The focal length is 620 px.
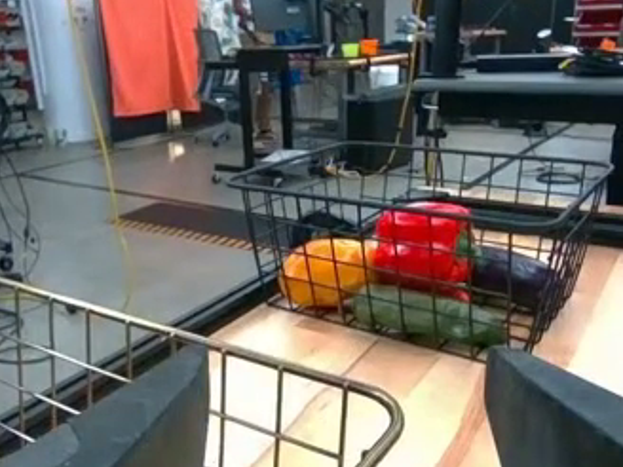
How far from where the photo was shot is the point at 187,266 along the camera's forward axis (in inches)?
122.44

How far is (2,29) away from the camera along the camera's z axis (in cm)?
536.7

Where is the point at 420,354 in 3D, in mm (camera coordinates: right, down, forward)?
(86, 96, 488)

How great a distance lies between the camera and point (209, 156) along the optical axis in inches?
214.79

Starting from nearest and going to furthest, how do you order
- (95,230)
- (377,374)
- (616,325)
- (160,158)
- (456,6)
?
(377,374) < (616,325) < (456,6) < (95,230) < (160,158)

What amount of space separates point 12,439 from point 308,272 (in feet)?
0.912

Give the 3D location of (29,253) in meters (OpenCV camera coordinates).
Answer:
(-1.554, 0.111, 3.329)

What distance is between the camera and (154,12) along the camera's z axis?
5792mm

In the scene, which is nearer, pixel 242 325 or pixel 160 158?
pixel 242 325

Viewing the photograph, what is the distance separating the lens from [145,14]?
576.9 cm

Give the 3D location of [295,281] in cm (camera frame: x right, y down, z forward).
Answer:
(-1.6, 4.5, 56.8)

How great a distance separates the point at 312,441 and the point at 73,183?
15.952 feet

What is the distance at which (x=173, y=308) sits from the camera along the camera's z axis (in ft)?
8.739

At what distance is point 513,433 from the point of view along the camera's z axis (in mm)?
93

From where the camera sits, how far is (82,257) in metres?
3.332

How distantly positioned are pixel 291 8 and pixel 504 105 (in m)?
3.517

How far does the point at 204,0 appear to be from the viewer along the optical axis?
5.805 m

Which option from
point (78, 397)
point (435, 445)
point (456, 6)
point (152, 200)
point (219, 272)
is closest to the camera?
point (435, 445)

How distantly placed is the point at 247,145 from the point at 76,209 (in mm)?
1327

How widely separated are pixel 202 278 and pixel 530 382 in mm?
2939

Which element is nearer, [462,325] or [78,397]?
[78,397]

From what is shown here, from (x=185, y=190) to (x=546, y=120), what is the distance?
3676 millimetres

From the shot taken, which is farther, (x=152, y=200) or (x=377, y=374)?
(x=152, y=200)
